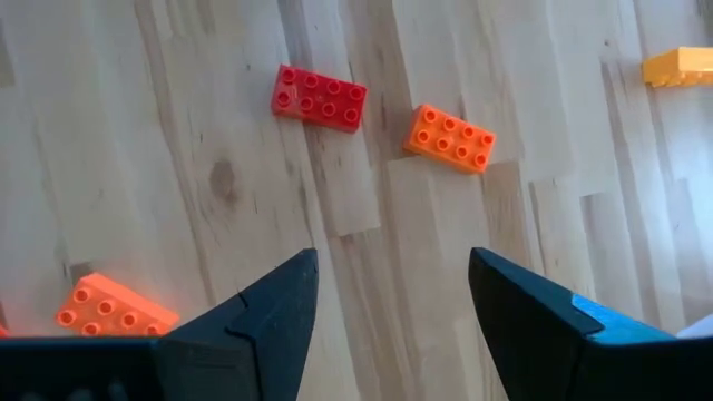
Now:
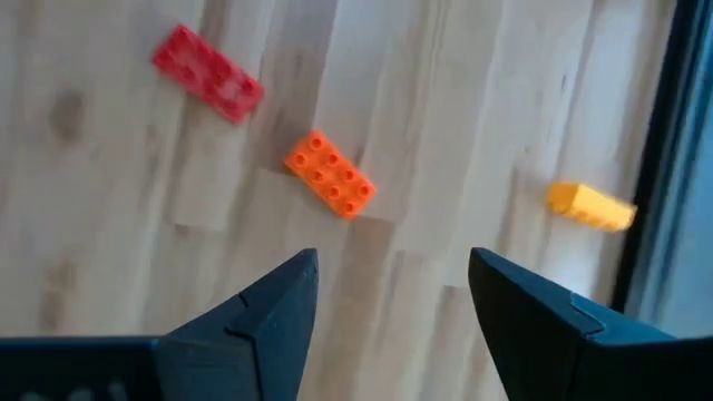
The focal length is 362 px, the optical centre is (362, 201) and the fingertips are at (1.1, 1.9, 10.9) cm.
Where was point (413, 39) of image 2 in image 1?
out of view
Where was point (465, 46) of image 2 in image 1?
out of view
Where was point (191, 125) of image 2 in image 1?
[317, 149]
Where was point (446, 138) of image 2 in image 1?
[530, 64]
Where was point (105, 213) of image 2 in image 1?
[283, 250]
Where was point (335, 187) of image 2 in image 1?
[462, 147]
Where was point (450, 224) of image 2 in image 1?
[565, 140]
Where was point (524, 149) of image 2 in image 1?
[604, 43]
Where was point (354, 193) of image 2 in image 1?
[480, 145]
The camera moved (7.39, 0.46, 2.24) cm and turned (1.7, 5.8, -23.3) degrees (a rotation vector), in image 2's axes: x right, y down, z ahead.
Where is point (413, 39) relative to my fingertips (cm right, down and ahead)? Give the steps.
In image 1: out of view, so can't triangulate
Depth ≈ 28.1 cm
Right of the camera = (x - centre x) · depth / focal length = (413 - 362) · 28.1 / 362 = 4.0 cm
Down from the camera = (y - centre y) · depth / focal length = (39 - 201) · 28.1 / 362 = -12.6 cm
From the fingertips = (right, down, depth) - fingertips = (4.0, -12.6, 28.1) - (1.1, 1.9, 10.9) = (2.9, -14.5, 17.2) cm
Between the fingers? no
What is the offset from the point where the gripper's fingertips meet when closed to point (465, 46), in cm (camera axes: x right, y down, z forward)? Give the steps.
In image 1: out of view, so can't triangulate
Depth ≈ 29.3 cm
Right of the camera ≈ 8.4 cm
Down from the camera ≈ -12.7 cm
From the fingertips = (right, down, depth) - fingertips = (8.4, -12.7, 29.3) - (1.1, 1.9, 10.9) = (7.3, -14.6, 18.4) cm
Between the fingers? no
